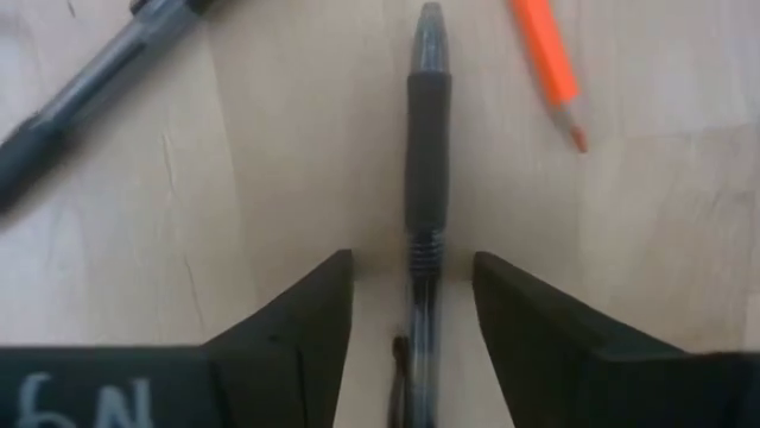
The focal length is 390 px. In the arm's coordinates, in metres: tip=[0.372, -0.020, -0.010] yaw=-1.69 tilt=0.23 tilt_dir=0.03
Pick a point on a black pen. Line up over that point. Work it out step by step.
Black pen: at (426, 178)
Going straight down, the gripper lands at: (418, 278)
Gap right in the picture ≈ 0.002 m
Gap up in the picture ≈ 0.028 m
Picture right, in the arm's axes = (cos(yaw), sin(yaw)) = (cos(-1.69), sin(-1.69)) = (-0.119, -0.993)
Picture up, in the arm's axes = (-sin(yaw), cos(yaw)) = (0.993, -0.119)
Move = gap right × picture right + gap up × picture up = 0.002 × (-0.119, -0.993) + 0.028 × (0.993, -0.119) = (0.028, -0.005) m
Target = tip + move = (0.372, -0.020) + (0.028, -0.005) = (0.400, -0.025) m
Length of the move = √(0.028² + (-0.005)²) = 0.028 m
Lined up before the move (within 0.02 m)? 0.028 ≥ 0.02, so no
